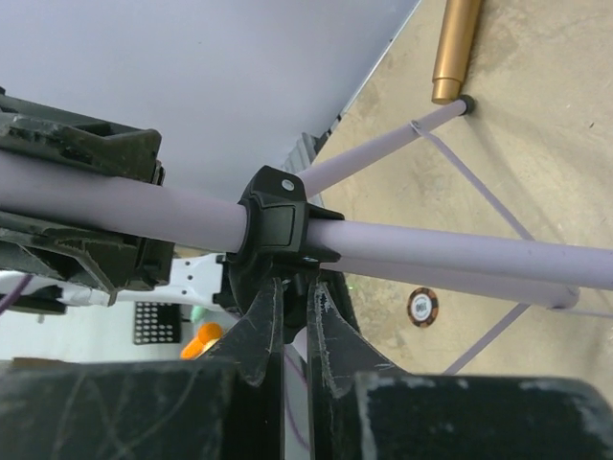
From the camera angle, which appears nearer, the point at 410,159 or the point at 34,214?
the point at 34,214

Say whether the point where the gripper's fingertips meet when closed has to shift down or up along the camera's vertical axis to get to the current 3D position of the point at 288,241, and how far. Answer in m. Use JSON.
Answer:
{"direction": "up", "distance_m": 0.024}

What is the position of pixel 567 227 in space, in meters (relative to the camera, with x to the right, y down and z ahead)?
(0.196, -0.002, 0.312)

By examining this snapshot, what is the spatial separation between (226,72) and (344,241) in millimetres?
523

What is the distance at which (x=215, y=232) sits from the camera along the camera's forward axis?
152 millimetres

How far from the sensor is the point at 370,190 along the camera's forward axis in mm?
536

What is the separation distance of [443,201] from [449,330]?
12.7 cm

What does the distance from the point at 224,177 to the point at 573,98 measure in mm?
562

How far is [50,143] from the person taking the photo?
10.8cm

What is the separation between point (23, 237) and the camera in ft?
0.356

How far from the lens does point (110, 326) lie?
233.9 centimetres

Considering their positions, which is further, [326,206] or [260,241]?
[326,206]

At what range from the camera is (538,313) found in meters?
0.318

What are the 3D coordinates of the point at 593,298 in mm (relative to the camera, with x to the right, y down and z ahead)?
(199, 47, 287)

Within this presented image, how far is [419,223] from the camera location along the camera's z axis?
448 mm

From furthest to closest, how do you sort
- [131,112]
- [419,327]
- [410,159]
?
1. [131,112]
2. [410,159]
3. [419,327]

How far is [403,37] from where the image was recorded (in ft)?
1.757

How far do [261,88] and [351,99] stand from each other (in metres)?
0.145

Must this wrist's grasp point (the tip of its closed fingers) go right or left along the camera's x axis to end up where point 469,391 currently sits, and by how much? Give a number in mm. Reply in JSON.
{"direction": "right", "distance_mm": 16}

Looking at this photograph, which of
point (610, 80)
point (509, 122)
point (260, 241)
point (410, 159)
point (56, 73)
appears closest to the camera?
point (260, 241)

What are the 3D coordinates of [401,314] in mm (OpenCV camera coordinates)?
(102, 91, 445)

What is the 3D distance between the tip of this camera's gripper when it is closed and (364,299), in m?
0.368

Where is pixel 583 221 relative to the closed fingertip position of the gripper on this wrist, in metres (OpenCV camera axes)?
(0.206, -0.034, 0.155)

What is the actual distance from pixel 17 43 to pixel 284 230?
561 millimetres

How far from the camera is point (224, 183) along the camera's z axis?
77.0cm

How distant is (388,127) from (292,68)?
7.42 inches

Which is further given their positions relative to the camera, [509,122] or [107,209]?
[509,122]
